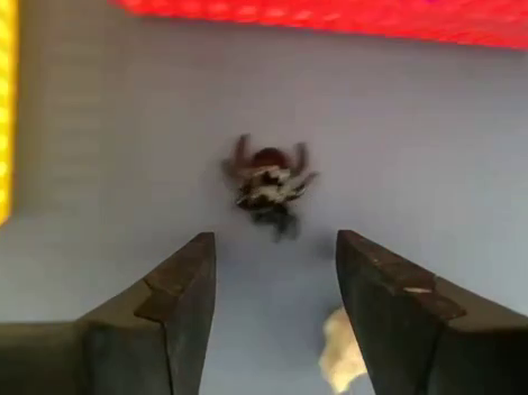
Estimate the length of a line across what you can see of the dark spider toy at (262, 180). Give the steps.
Physical size: about 2.5 cm
Edges: (222, 166), (301, 194)
Apparent size = sqrt((301 - 222)^2 + (194 - 166)^2) = 84 px
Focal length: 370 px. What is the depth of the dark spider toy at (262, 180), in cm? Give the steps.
Distance = focal length * physical size / apparent size = 370 * 2.5 / 84 = 11.0 cm
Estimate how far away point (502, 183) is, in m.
0.115
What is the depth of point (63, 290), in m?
0.108
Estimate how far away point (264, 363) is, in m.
0.114
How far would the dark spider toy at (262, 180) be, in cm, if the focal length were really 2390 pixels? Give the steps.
Distance = focal length * physical size / apparent size = 2390 * 2.5 / 84 = 71.1 cm
